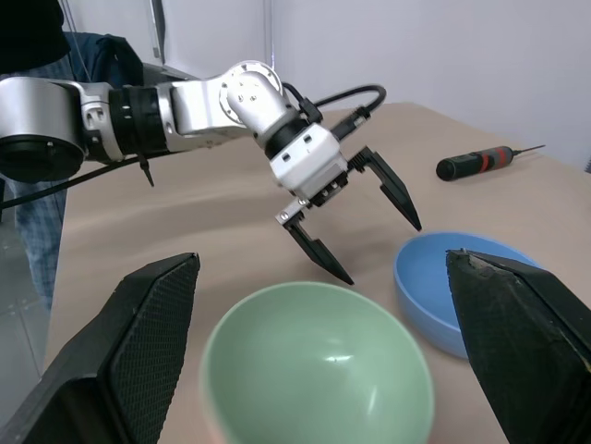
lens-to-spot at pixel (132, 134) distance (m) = 0.310
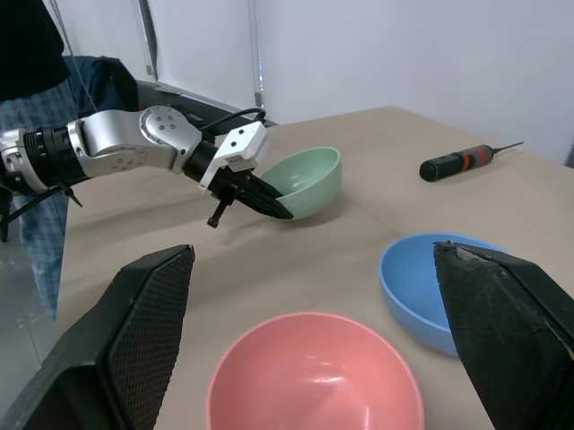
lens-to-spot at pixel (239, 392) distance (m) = 0.254
